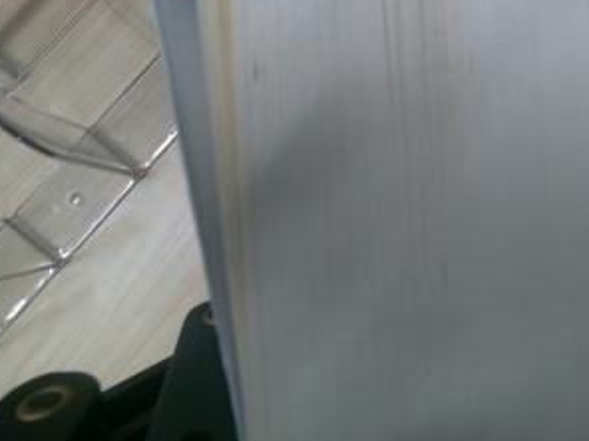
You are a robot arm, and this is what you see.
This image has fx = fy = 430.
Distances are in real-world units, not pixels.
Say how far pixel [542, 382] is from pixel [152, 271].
28.0 centimetres
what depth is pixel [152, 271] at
30.3 centimetres
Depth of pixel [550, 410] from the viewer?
5.4 centimetres
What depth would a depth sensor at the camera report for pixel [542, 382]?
5.4 centimetres
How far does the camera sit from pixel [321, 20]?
5.4 centimetres
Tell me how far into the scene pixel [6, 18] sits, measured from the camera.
29.6 centimetres
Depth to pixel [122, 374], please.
30.4 centimetres
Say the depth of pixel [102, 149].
30.0 centimetres
